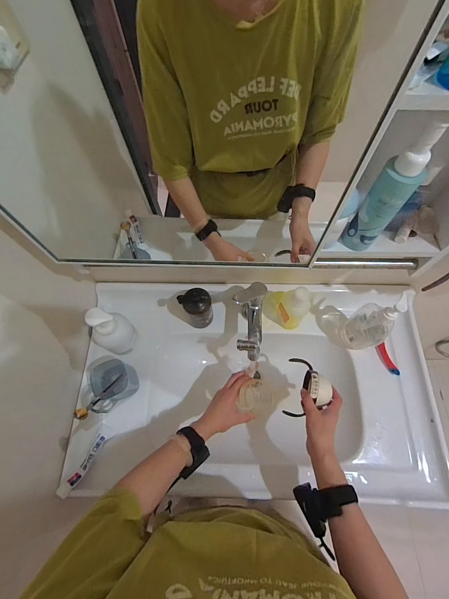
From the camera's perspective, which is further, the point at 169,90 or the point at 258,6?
the point at 169,90

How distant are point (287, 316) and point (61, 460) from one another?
1.893 ft

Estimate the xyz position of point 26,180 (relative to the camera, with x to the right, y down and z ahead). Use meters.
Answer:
(-0.345, -0.208, 0.466)

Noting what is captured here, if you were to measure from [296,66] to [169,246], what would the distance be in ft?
1.79

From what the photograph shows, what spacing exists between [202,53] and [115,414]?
0.75 metres

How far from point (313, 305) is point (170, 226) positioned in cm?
50.6

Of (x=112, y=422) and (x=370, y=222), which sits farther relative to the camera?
(x=112, y=422)

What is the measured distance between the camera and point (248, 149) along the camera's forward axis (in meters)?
0.63

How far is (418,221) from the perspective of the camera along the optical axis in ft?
1.36

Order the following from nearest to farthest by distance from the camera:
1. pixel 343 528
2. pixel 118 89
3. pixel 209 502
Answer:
pixel 343 528
pixel 209 502
pixel 118 89

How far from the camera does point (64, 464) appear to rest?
574mm

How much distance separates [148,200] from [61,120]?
49.7 centimetres

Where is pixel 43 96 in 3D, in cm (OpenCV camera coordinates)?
(-33.9, -38.1, 50.1)

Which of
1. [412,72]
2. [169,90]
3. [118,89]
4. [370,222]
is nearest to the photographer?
[412,72]

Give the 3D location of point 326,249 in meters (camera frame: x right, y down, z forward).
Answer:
(0.157, -0.077, 0.410)

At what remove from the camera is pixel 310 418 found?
502mm

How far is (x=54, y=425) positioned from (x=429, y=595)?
4.874 feet

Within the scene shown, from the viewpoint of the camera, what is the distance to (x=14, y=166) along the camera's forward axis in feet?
1.44

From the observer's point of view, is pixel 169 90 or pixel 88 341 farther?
pixel 88 341

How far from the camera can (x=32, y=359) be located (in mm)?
497

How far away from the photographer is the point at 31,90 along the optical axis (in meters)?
0.47

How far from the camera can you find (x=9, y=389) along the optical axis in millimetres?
449

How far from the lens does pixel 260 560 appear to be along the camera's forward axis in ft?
1.08
